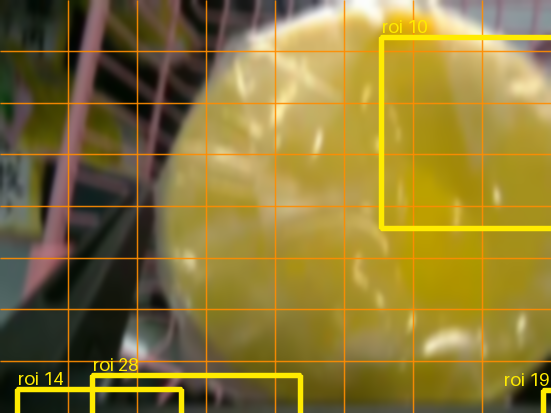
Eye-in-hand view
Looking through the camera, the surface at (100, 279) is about 80 mm away.
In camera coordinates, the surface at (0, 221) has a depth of 394 mm.
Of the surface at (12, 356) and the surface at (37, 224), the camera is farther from the surface at (37, 224).
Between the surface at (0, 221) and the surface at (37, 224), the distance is 35 mm.
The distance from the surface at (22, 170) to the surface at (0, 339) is 407 mm.
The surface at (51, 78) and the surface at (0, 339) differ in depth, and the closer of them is the surface at (0, 339).
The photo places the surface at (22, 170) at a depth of 398 mm.
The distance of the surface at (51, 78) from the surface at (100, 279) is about 326 mm.
